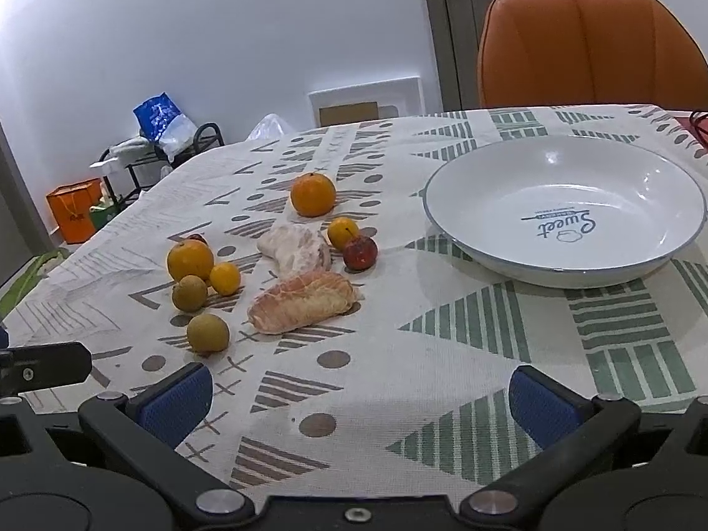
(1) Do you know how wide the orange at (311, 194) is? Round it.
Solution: 4cm
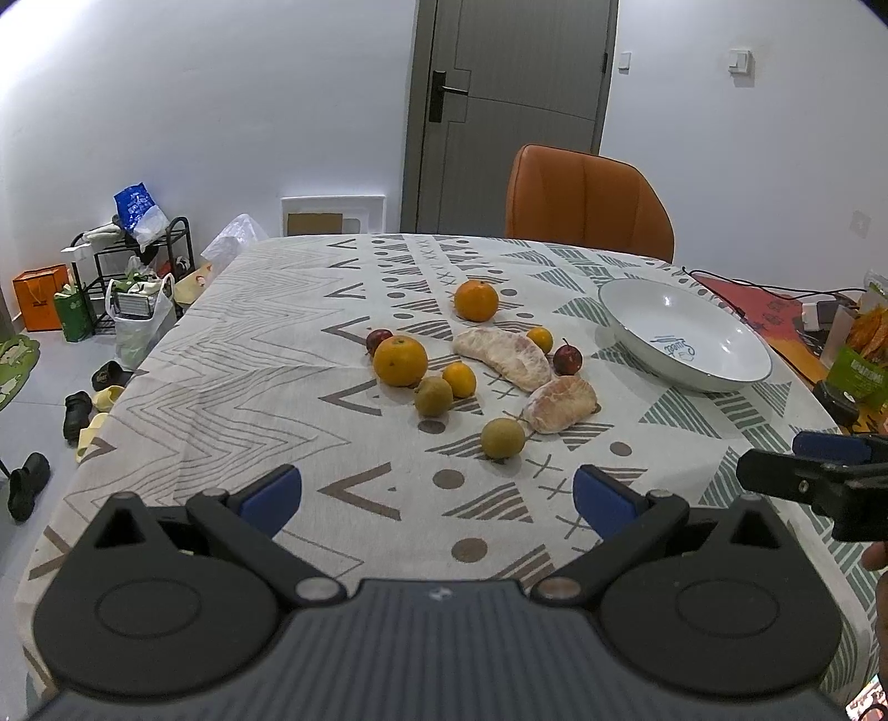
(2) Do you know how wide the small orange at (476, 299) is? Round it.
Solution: 4cm
